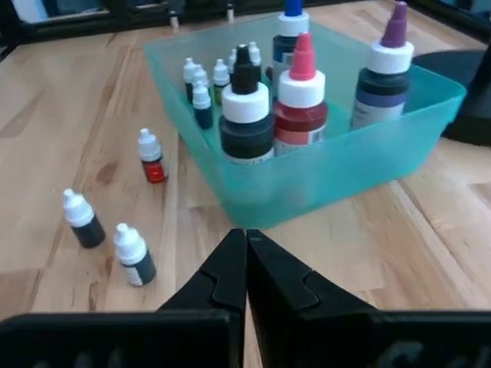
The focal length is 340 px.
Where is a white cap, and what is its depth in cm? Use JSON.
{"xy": [78, 209], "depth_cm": 22.1}
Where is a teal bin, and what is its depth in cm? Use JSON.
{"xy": [270, 190], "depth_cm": 20.9}
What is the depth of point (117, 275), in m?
0.223
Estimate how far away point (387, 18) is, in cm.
53.5
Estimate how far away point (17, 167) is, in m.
0.330
